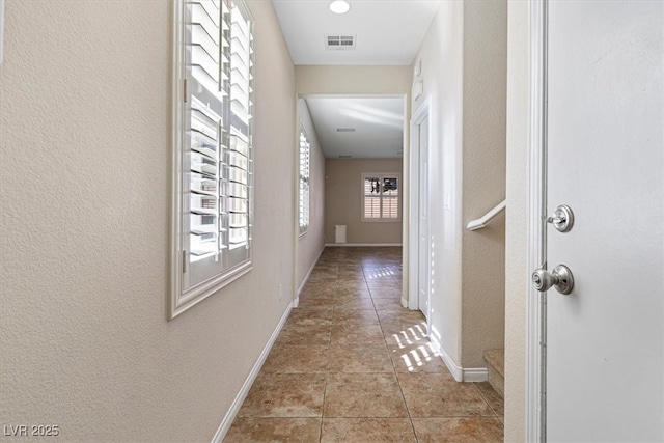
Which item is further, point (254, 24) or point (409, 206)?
point (409, 206)

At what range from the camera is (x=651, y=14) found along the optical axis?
63 centimetres

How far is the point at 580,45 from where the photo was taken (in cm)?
81

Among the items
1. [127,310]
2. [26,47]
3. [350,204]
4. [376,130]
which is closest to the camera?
[26,47]

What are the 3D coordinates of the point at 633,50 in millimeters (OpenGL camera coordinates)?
(603, 343, -668)

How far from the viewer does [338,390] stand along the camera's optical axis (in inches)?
80.0

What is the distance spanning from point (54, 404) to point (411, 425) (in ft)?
5.13

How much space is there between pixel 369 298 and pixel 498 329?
7.11ft

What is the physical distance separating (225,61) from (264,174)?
0.95 meters

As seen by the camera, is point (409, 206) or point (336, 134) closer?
point (409, 206)

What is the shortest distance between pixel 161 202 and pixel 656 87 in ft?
4.04

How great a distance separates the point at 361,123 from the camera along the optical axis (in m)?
6.38

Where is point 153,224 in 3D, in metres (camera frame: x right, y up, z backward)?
(-0.54, -0.01, -1.00)

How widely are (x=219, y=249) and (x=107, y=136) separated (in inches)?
30.3

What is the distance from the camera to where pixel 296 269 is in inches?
151

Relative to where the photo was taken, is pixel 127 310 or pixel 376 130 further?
pixel 376 130

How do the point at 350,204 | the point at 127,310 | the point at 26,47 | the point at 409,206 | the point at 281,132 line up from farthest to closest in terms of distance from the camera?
1. the point at 350,204
2. the point at 409,206
3. the point at 281,132
4. the point at 127,310
5. the point at 26,47

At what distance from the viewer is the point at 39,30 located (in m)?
0.62

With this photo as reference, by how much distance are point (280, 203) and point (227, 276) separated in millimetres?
1518

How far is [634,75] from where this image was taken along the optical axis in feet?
2.19

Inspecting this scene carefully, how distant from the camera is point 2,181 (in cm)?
55

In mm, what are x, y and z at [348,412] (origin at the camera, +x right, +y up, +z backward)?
(87, -1039, -1815)

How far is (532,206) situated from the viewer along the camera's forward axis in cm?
100
